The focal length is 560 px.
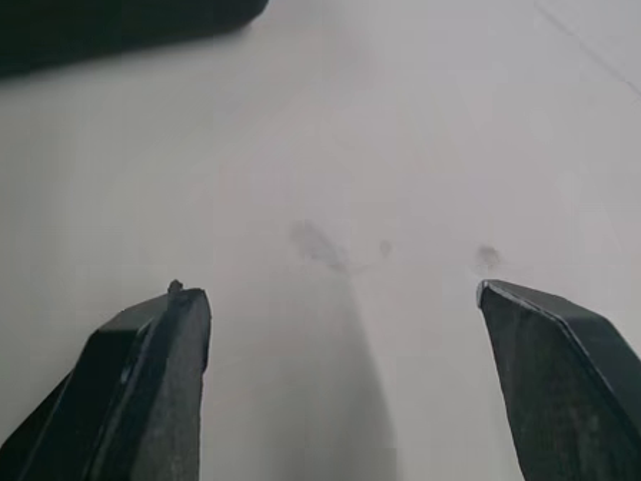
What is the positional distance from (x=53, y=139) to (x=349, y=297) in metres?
0.077

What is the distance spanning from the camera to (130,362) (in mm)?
66

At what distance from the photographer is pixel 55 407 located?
0.202 feet

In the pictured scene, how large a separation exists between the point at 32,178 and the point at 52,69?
32 millimetres

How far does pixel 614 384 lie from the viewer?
0.208 feet

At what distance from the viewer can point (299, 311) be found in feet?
0.415

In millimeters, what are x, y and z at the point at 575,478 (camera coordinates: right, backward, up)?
(31, -68, -29)

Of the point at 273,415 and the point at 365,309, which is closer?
the point at 273,415

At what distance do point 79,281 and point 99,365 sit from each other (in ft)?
0.163

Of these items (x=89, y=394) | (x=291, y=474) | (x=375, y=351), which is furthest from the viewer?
(x=375, y=351)

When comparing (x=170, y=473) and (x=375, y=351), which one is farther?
(x=375, y=351)

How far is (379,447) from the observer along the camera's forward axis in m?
0.115

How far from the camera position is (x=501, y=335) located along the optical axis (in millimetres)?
95

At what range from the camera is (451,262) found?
0.153m

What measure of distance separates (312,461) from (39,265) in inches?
2.59

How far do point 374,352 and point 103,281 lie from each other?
0.061 m

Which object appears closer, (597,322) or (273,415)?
(597,322)

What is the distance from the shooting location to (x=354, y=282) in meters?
0.137

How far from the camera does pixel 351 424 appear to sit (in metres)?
0.116

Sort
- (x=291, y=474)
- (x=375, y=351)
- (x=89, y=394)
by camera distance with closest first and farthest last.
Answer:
(x=89, y=394) → (x=291, y=474) → (x=375, y=351)

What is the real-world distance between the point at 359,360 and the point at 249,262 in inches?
1.30

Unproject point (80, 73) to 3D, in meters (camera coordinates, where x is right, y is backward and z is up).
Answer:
(-0.059, -0.135, 0.041)

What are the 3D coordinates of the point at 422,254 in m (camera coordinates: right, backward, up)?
(0.027, -0.151, -0.004)
